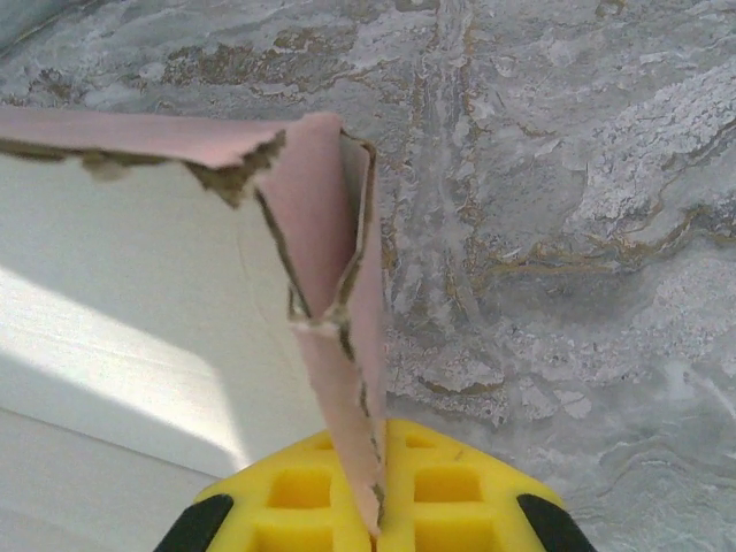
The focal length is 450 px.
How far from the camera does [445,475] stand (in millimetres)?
72

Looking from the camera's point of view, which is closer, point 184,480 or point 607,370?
point 184,480

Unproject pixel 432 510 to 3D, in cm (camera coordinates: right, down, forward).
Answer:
(0.9, 3.2, 6.0)

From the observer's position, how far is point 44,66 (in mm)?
293

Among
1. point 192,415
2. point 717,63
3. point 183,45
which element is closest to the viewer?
point 192,415

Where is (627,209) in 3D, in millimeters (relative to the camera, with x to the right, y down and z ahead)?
(126, -33, 218)

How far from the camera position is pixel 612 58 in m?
0.23

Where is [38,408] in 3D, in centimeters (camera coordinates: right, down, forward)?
(-12.0, 4.8, 16.1)

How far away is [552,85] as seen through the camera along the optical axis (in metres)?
0.24

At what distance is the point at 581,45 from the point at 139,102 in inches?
10.18

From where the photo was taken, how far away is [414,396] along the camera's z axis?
21.8 centimetres

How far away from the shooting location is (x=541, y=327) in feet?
0.70

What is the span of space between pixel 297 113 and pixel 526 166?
0.427 ft

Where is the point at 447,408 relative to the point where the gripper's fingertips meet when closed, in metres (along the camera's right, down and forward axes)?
(0.036, 0.028, 0.122)

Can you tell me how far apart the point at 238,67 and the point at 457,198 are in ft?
0.51

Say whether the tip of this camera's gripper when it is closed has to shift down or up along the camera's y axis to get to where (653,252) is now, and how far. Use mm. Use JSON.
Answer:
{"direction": "up", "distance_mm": 47}

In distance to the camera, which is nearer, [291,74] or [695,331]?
[695,331]

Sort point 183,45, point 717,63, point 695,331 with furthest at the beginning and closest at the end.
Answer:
1. point 183,45
2. point 717,63
3. point 695,331

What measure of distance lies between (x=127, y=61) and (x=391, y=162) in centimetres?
18.7

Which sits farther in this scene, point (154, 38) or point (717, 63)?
point (154, 38)

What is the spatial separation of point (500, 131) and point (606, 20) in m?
0.08

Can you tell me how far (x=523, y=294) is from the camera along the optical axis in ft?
0.72

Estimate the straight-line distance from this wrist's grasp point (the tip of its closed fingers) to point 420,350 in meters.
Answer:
0.13

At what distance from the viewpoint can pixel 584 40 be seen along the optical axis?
23.7cm

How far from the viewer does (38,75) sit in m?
0.29

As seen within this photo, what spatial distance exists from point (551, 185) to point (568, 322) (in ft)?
0.23

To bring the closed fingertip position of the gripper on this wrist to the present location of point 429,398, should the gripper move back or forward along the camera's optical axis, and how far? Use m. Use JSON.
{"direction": "forward", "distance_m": 0.124}
